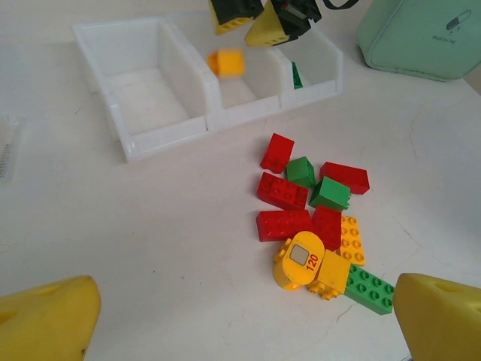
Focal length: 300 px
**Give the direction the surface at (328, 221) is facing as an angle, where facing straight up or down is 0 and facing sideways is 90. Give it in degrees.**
About 5 degrees

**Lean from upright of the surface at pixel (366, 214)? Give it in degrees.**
About 90 degrees

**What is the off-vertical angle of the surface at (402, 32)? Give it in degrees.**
About 0 degrees

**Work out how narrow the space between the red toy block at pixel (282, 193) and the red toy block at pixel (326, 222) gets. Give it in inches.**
About 0.5 inches

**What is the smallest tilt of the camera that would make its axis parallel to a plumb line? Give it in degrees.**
About 34 degrees

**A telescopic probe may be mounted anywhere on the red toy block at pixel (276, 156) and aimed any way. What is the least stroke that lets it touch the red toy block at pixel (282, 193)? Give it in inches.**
About 0.7 inches

